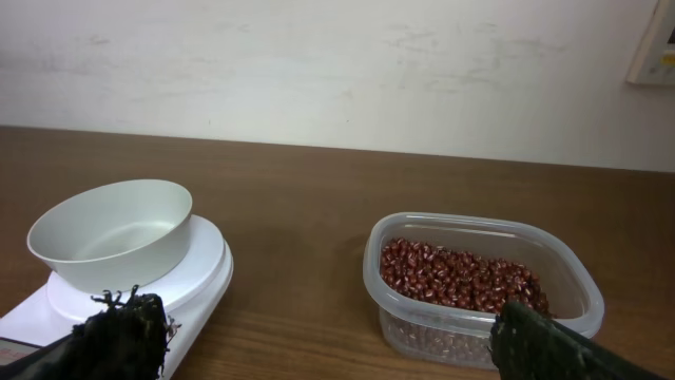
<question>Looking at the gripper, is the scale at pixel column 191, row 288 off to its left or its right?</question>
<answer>left</answer>
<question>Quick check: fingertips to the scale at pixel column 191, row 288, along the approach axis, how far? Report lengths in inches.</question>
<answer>approximately 5.8 in</answer>
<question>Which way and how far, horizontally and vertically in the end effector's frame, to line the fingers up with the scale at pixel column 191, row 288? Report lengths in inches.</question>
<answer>left by 4.6 in and down by 4.7 in</answer>
